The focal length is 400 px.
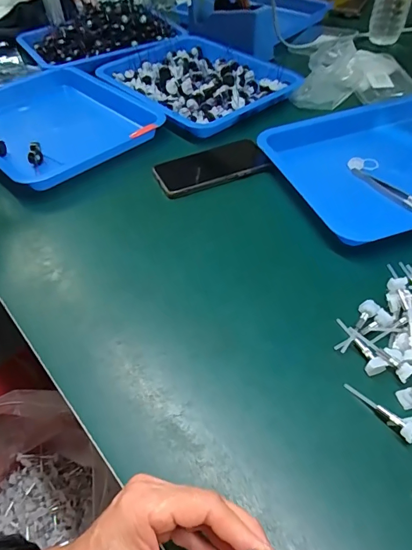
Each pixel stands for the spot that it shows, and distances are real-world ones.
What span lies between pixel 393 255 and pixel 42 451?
31.10 inches

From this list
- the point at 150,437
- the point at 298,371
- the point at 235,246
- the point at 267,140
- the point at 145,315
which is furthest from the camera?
the point at 267,140

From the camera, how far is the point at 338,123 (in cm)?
62.3

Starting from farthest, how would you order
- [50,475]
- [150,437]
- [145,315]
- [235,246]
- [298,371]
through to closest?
1. [50,475]
2. [235,246]
3. [145,315]
4. [298,371]
5. [150,437]

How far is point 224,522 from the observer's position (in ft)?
0.73

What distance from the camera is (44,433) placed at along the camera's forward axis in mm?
716

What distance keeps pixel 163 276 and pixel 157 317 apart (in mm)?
55

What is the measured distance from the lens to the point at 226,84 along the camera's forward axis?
0.70 metres

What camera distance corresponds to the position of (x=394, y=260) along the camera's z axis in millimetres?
462

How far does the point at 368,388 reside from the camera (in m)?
0.36

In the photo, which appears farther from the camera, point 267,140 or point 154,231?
point 267,140

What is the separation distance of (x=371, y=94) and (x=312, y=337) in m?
0.56

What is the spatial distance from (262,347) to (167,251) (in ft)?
0.56

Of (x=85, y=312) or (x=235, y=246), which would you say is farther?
(x=235, y=246)

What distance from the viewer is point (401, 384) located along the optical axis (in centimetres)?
35.9

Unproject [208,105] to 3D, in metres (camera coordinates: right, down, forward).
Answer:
(0.004, -0.287, 0.686)

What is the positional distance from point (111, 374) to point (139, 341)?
0.04m

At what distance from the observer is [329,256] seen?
47.9 cm

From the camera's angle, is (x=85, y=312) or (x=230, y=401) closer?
(x=230, y=401)

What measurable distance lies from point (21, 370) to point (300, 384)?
51.9 centimetres

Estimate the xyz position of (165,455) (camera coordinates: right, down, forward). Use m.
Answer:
(-0.034, 0.150, 0.322)

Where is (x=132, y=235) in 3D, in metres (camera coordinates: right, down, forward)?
(-0.092, -0.049, 0.500)

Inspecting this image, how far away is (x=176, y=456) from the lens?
32.2cm
